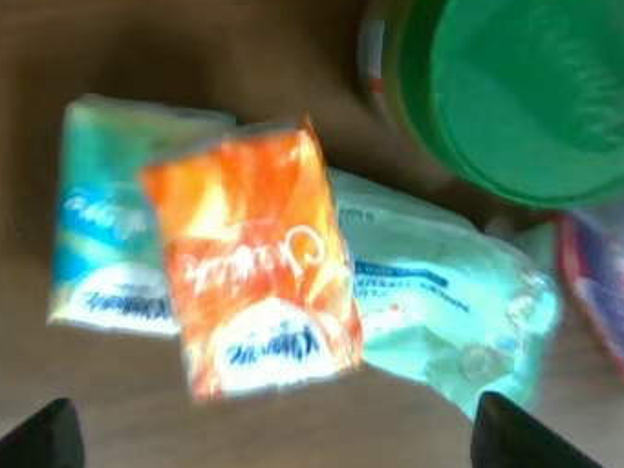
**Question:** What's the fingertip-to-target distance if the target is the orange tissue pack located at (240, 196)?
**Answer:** 84 millimeters

